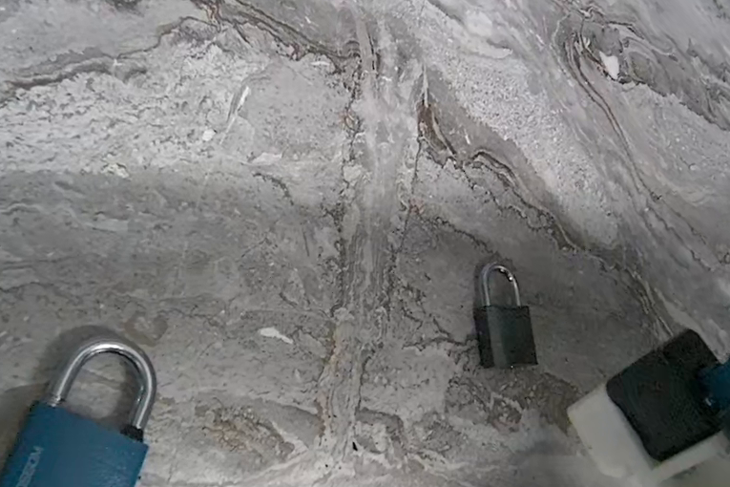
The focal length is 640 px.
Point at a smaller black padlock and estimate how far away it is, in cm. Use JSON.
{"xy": [503, 326], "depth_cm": 31.2}
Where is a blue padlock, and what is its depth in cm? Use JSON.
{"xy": [66, 469], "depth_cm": 18.8}
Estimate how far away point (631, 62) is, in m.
0.460
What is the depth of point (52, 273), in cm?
21.1
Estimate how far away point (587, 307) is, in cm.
37.0
